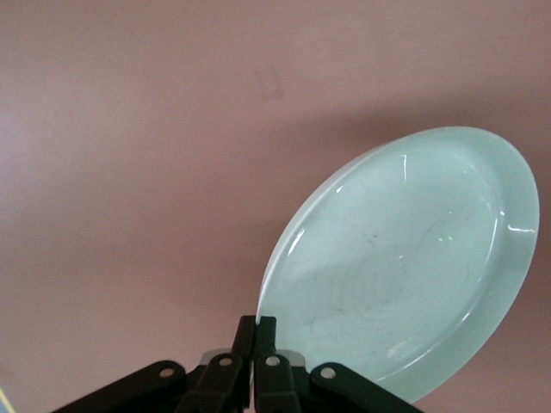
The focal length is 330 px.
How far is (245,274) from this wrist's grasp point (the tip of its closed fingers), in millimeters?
212

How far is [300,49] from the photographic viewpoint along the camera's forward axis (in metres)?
0.27

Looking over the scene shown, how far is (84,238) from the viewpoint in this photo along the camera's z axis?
0.43m

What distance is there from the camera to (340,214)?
14.8 centimetres

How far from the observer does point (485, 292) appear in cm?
19.6

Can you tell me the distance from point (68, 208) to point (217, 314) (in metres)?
0.23

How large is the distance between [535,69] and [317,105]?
0.15 meters

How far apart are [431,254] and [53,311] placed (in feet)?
1.88

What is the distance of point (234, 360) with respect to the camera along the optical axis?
0.12 metres

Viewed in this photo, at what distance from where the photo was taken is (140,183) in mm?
371

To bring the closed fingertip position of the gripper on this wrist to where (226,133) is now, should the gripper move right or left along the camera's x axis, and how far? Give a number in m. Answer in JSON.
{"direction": "left", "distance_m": 0.038}

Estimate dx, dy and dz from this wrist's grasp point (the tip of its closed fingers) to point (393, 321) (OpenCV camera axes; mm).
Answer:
(75, 0, 23)

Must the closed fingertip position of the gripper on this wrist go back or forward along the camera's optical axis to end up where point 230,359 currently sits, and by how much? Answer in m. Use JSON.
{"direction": "back", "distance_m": 0.046}

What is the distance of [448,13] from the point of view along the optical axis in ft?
0.76

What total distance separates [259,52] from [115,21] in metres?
0.14

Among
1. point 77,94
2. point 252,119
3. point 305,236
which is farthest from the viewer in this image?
point 77,94

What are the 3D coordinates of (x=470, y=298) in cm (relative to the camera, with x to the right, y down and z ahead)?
(11.5, 5.3, 19.8)

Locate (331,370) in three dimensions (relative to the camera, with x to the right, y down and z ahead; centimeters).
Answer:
(1.8, 5.3, 10.9)

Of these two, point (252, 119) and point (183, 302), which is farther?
point (183, 302)

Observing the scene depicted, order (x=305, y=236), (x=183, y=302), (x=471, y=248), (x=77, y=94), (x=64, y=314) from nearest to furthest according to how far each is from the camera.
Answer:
(x=305, y=236)
(x=471, y=248)
(x=77, y=94)
(x=183, y=302)
(x=64, y=314)

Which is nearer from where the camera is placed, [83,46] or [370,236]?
[370,236]

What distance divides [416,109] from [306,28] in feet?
0.35

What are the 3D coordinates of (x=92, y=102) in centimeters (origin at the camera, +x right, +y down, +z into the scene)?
(-19.6, -11.3, 34.9)

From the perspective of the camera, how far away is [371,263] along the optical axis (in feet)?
0.54

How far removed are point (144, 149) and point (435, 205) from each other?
0.30 m

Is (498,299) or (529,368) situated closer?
(498,299)

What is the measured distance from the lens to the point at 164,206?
0.37 m
